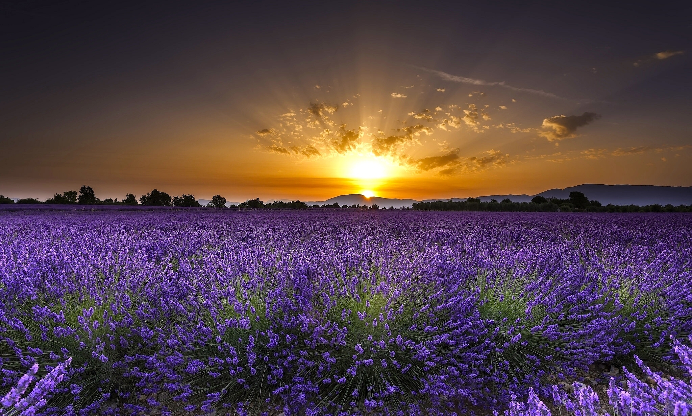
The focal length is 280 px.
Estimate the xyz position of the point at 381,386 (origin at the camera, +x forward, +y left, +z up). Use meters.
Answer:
(1.80, -0.23, -1.16)

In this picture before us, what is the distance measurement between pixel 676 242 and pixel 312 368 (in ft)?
25.2

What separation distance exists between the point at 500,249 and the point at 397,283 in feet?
10.3

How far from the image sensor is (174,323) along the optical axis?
2139 millimetres

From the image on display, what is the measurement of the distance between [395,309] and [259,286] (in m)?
1.17

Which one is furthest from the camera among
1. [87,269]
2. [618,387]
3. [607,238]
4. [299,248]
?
[607,238]

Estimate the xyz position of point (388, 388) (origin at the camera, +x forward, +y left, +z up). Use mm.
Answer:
(1684, -254, -1092)

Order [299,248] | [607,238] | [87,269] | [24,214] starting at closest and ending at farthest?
[87,269]
[299,248]
[607,238]
[24,214]

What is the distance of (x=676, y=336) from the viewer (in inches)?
96.4

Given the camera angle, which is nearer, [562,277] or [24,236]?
[562,277]

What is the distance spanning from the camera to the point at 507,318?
2238 millimetres

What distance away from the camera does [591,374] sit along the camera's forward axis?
222cm

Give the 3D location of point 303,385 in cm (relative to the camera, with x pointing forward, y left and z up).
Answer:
(174, 27, -111)

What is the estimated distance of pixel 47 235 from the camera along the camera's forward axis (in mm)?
6582

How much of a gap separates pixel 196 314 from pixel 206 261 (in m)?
0.68

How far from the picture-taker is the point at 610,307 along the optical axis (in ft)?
8.68

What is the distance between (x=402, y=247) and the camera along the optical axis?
14.8 ft

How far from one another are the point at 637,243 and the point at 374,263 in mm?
6340

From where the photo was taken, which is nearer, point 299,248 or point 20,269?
point 20,269

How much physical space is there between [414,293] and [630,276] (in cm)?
255

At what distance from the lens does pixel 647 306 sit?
2531 millimetres

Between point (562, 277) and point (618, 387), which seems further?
point (562, 277)

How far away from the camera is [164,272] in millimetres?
3557
